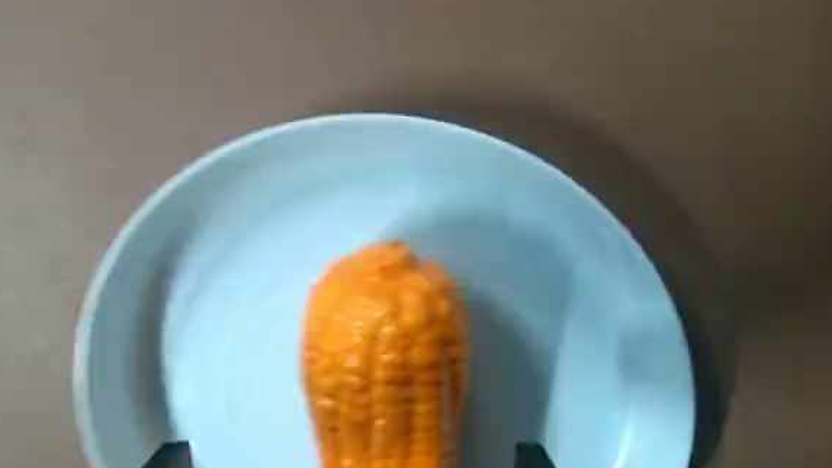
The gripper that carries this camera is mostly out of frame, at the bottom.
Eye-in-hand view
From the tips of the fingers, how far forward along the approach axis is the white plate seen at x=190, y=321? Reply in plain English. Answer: Looks like 2.9cm.
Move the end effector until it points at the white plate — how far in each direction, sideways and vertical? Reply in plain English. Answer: About 5.5cm left and 2.9cm up.
